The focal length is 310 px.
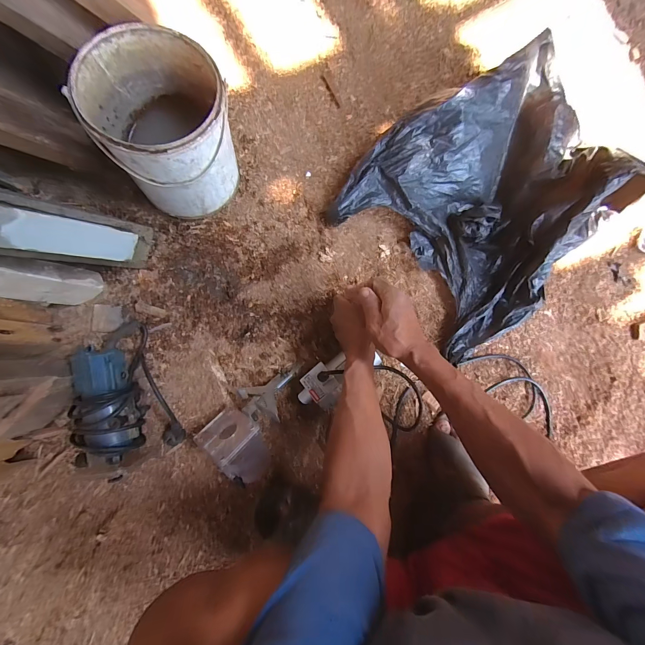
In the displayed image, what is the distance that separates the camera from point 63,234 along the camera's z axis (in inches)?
16.45

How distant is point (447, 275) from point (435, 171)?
0.622 feet

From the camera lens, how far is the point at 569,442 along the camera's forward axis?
0.607 m

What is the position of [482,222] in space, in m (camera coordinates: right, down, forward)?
(0.299, -0.187, 0.568)

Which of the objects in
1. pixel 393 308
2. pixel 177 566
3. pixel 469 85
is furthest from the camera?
pixel 177 566

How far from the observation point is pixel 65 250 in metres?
0.429

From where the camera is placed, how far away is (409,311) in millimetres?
426

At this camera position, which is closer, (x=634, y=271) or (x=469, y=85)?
(x=469, y=85)

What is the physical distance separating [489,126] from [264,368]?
22.98 inches

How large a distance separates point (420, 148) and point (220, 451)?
59.9 centimetres

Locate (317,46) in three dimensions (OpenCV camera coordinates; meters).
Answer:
(-0.011, -0.546, 0.602)

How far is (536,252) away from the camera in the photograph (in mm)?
546

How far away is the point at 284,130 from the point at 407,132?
240 mm

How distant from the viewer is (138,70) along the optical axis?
445 mm

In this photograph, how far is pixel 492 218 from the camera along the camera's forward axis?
0.565 meters

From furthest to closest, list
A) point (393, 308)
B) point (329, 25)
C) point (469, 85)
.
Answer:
point (329, 25) → point (469, 85) → point (393, 308)

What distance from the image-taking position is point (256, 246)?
575mm

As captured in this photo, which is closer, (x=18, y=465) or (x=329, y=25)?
(x=18, y=465)

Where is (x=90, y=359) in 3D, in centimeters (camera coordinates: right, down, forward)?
(-35.8, 5.8, 47.1)

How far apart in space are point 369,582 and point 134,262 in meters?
0.559

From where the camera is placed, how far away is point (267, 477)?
1.882 feet

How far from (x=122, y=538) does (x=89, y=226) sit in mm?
532
